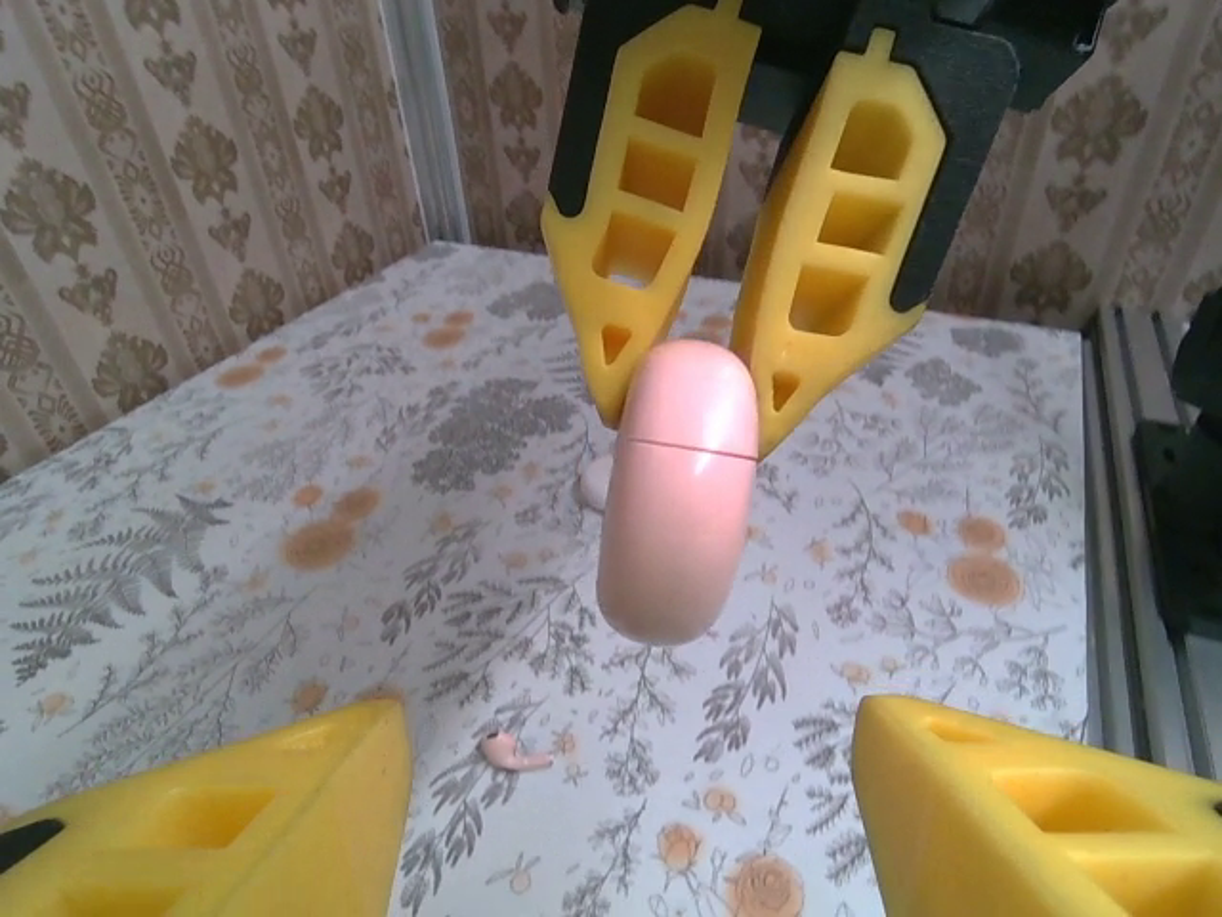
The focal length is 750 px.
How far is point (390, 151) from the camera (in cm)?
84.9
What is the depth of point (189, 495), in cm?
51.8
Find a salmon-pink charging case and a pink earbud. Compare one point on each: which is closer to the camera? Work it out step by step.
Salmon-pink charging case: at (684, 463), depth: about 10.0 cm
Pink earbud: at (499, 746), depth: about 34.3 cm
Depths: 10.0 < 34.3
Answer: salmon-pink charging case
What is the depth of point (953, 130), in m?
0.11
